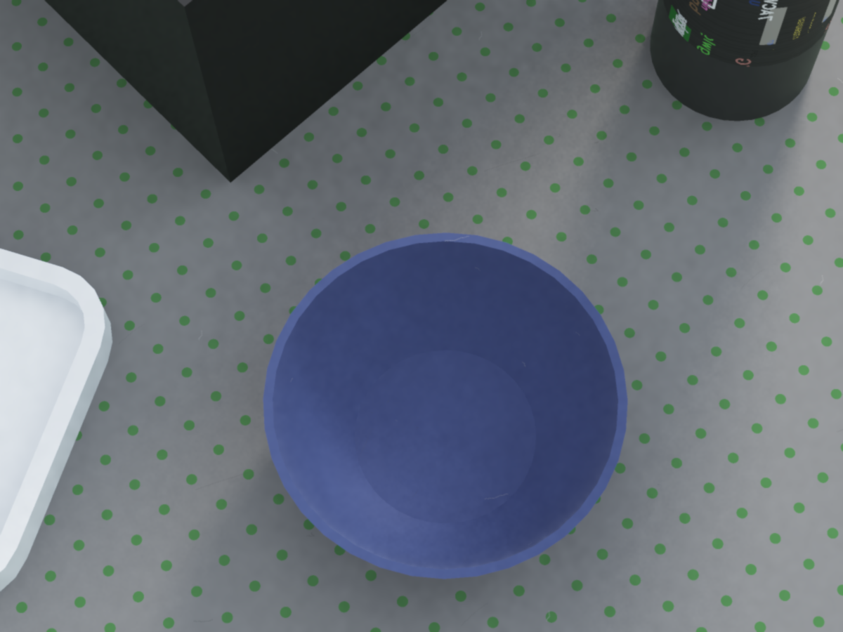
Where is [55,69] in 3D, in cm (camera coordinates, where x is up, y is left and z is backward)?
(9.0, 13.4, -65.6)

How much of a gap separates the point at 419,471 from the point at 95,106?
0.599 ft

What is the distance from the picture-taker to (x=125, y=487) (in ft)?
1.963

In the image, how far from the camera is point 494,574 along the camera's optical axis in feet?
1.922

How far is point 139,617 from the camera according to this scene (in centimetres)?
58.2

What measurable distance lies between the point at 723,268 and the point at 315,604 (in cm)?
18.3

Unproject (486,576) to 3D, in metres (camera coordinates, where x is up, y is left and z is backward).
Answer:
(-0.085, -0.021, -0.586)

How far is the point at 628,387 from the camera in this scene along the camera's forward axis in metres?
0.609

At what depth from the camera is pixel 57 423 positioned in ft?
1.941

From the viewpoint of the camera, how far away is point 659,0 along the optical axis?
62.5 centimetres

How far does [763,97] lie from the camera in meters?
0.630

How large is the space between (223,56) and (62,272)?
0.100 m

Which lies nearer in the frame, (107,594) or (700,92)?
(107,594)

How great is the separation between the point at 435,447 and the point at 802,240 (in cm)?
15.0

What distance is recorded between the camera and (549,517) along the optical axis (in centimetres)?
57.0

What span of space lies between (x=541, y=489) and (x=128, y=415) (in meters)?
0.142

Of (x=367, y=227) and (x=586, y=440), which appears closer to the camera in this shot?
(x=586, y=440)

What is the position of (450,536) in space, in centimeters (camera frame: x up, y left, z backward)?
(-7.2, -0.9, -58.1)

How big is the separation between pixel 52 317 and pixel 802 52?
27.2 centimetres

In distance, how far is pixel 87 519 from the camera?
595mm

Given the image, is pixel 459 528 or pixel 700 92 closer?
pixel 459 528
